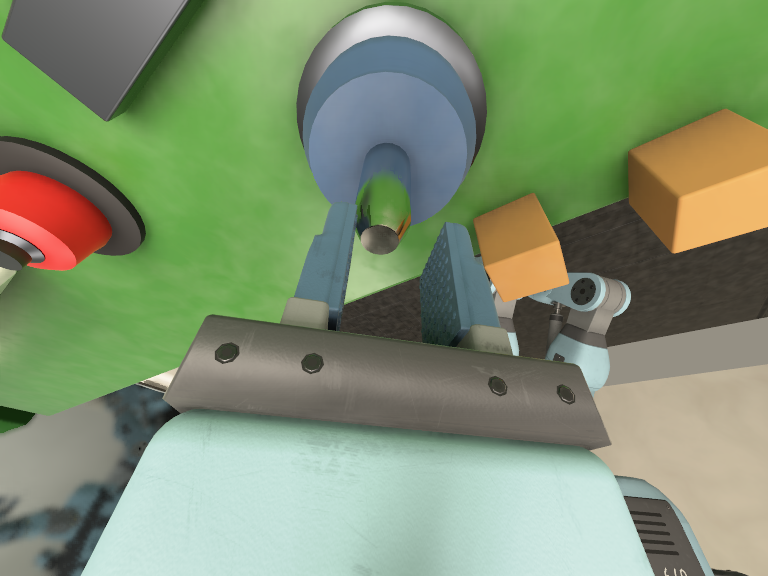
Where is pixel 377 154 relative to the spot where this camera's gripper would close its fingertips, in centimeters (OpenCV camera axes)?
(-0.7, -4.7, 1.1)

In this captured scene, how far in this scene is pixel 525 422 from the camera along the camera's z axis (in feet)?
0.206

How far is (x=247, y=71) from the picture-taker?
17.4 cm

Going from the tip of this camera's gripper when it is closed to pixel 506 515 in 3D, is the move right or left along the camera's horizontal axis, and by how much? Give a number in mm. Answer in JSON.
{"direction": "right", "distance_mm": 18}

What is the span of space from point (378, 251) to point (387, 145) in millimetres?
62

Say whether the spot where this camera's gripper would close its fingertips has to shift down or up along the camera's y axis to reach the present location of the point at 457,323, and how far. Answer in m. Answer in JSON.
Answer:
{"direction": "down", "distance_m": 0.030}

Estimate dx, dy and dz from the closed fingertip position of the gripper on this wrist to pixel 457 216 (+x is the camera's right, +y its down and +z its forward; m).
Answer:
(0.060, -0.043, 0.116)

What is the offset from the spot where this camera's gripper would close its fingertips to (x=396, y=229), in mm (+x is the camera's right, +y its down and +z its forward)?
(1, -5, -15)

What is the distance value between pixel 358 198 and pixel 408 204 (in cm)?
2.2

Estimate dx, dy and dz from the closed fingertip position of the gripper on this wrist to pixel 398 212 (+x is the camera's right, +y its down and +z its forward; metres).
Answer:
(0.002, -0.012, -0.014)

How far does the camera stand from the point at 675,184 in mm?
164

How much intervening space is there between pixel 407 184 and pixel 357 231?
0.036 metres

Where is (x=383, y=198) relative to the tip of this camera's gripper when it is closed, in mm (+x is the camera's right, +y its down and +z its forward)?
(-4, -17, -15)

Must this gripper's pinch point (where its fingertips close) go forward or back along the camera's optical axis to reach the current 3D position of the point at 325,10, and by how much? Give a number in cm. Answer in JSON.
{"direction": "forward", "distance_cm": 2.1}

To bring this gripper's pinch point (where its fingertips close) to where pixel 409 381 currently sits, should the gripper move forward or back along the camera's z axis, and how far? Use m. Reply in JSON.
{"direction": "back", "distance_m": 0.066}

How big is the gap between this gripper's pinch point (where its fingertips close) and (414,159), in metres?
0.057

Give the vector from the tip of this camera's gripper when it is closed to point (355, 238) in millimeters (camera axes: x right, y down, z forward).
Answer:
(-31, -28, 141)

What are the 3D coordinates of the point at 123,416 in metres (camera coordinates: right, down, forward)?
(-1.075, 0.530, 1.172)

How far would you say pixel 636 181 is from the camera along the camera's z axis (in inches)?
7.86

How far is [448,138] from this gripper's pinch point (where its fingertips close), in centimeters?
6.5
